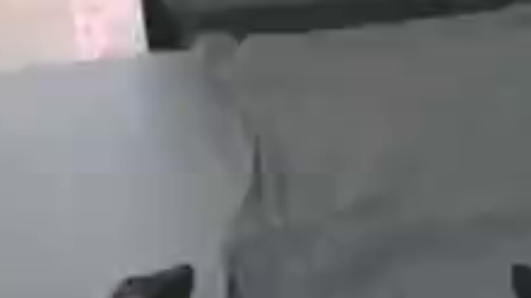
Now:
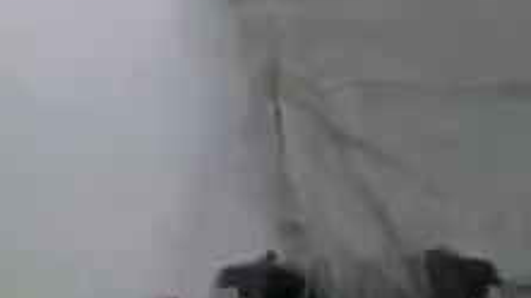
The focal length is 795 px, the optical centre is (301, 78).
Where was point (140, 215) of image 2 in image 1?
[135, 189]
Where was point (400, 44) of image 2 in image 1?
[306, 89]
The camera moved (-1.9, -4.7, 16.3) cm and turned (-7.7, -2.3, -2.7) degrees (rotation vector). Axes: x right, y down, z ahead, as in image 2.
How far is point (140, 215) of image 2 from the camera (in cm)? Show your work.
Same point in image 1: (135, 189)
Lens distortion: small
Corrected for the turn = (135, 189) rotated by (7.7, 2.3, 2.7) degrees = (167, 74)
Disparity in y = 74 - 215 = -141 px
Pixels from centre = 74 - 78 = -4 px
Depth = (focal length × move down - pixels from centre × move ahead) / disparity = (795 × (-4.7) - (-4) × 16.3) / (-141) = (-3736.5 - (-65.2)) / (-141) = -3671.3 / (-141) = 26.0 cm
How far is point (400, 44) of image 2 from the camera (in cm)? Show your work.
Same point in image 1: (306, 89)
Lens distortion: small
Corrected for the turn = (306, 89) rotated by (7.7, 2.3, 2.7) degrees = (340, -17)
Disparity in y = -17 - 44 = -61 px
Pixels from centre = -17 - 78 = -95 px
Depth = (focal length × move down - pixels from centre × move ahead) / disparity = (795 × (-4.7) - (-95) × 16.3) / (-61) = (-3736.5 - (-1548.5)) / (-61) = -2188 / (-61) = 35.9 cm
